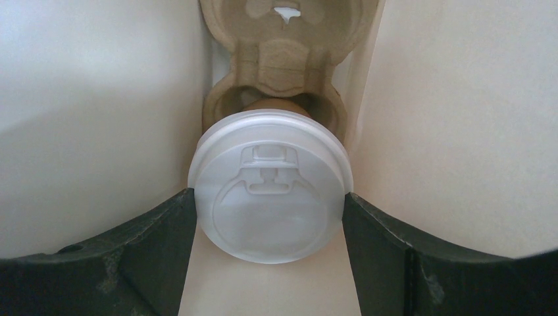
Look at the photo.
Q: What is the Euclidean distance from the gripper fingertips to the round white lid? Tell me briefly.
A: About 21 millimeters.
